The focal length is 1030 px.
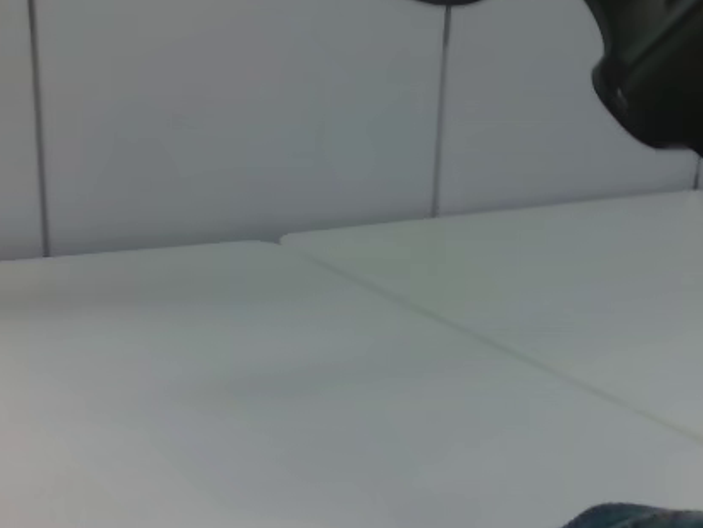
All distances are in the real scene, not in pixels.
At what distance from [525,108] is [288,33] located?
0.291 m

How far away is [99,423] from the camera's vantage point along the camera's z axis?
0.530 m

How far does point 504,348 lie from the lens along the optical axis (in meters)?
0.668

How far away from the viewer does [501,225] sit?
1.042 m

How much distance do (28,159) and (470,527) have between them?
0.535 m

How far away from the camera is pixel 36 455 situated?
0.492 metres

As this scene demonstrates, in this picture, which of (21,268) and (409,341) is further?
(21,268)

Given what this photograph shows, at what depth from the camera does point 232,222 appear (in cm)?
93.7

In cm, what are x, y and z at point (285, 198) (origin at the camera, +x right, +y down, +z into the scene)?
(-6.2, -6.1, 95.9)

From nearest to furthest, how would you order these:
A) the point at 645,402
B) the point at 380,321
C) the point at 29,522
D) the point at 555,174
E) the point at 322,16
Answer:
the point at 29,522, the point at 645,402, the point at 380,321, the point at 322,16, the point at 555,174

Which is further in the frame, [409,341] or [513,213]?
[513,213]

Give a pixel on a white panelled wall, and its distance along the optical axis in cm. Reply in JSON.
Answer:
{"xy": [239, 55], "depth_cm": 89.6}

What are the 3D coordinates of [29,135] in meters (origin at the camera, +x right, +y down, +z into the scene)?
(-0.254, -0.102, 0.825)

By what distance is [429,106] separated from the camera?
1.015 meters

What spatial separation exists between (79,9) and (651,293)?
1.644ft

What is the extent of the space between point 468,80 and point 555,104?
0.123m

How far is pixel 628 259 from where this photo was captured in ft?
3.013

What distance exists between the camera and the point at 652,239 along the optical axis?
1009 mm
